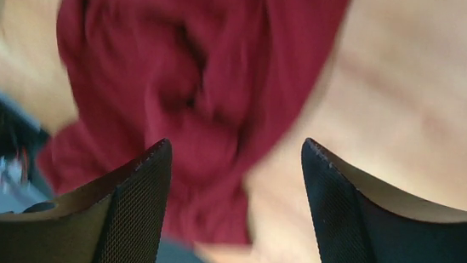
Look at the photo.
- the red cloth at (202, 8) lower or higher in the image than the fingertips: higher
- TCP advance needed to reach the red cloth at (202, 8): 131 mm
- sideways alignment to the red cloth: 26 mm to the left
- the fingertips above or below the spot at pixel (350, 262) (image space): above
